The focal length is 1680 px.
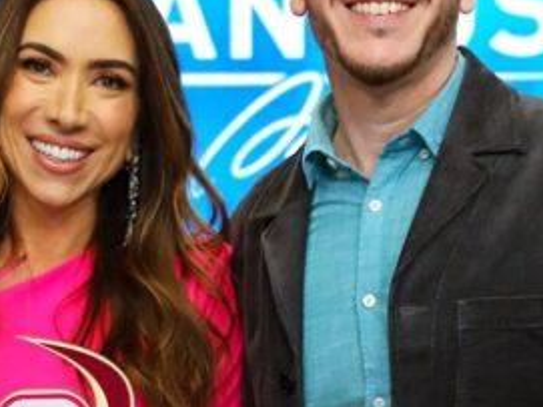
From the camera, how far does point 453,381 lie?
83.0 inches

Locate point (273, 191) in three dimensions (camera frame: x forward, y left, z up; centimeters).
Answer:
(236, 0, 2)

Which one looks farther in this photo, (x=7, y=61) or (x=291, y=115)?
(x=291, y=115)

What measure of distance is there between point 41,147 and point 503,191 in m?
0.62

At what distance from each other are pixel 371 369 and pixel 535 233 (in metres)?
0.27

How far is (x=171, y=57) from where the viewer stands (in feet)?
7.77

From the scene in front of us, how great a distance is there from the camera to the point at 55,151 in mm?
2270

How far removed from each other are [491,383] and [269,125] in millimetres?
3648

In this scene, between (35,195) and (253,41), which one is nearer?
(35,195)

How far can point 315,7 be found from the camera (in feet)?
7.30

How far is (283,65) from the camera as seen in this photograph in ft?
18.7

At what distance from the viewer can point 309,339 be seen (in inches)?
86.4

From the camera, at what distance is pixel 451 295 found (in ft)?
6.92

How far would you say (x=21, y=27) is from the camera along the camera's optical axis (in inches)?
91.0

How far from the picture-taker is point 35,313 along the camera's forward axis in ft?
7.51

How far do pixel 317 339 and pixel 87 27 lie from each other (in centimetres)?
54

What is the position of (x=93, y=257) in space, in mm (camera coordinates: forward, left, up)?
(2380, 254, -77)

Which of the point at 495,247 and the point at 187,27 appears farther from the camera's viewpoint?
the point at 187,27

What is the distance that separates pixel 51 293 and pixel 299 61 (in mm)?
3469

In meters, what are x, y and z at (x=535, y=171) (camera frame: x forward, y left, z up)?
(2.15, -0.33, 0.04)

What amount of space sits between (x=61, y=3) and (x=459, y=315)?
701 mm
